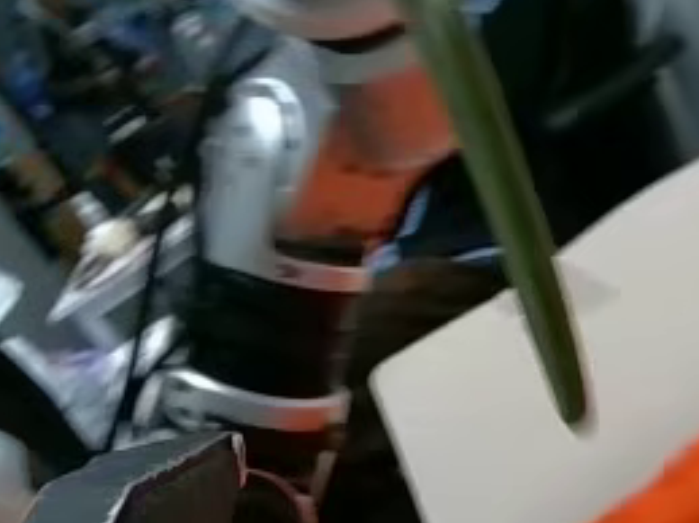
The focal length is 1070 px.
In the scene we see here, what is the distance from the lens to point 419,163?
13.94 inches

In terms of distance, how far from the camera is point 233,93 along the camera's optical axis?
0.37 metres

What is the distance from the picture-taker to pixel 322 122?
34.4 centimetres

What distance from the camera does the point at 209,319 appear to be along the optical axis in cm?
38.3

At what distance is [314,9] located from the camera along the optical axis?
0.30m

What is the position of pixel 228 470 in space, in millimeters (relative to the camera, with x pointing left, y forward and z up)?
(12, 105, -20)

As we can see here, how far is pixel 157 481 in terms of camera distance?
0.08 metres

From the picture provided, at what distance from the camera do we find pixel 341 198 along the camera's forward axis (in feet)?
1.19

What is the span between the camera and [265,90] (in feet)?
1.16

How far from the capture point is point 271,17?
30.8cm
